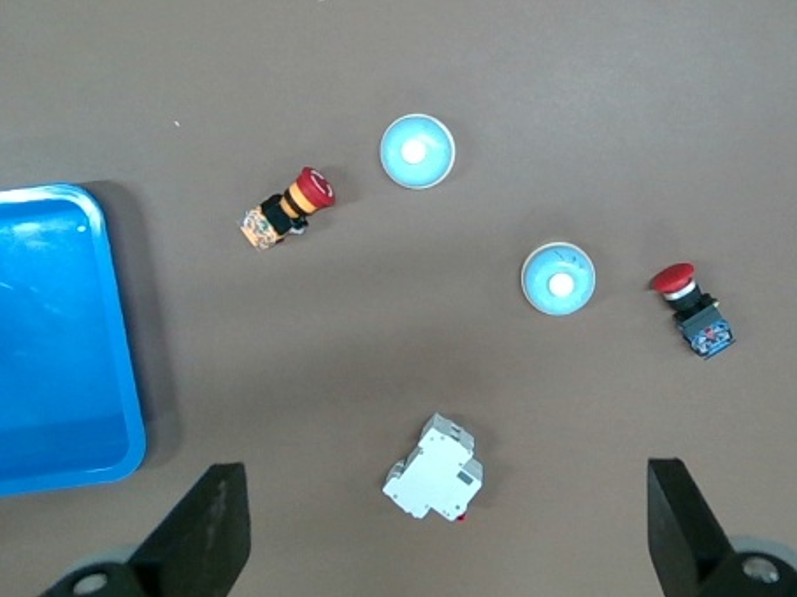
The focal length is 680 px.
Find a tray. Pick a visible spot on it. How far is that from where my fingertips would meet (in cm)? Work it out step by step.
Where the fingertips would meet: pixel (447, 473), depth ≈ 16.4 cm
Tray: pixel (34, 408), depth ≈ 61.2 cm
Forward = object depth - fingertip depth = 61.2 - 16.4 = 44.8 cm
Right of the fingertips ≈ -40.6 cm
Down from the fingertips ≈ 10.6 cm
Total distance = sqrt(forward^2 + right^2 + down^2) = sqrt(44.8^2 + (-40.6)^2 + 10.6^2) = 61.4 cm
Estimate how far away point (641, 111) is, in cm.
58.2
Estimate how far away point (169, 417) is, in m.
0.61
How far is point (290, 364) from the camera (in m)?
0.61
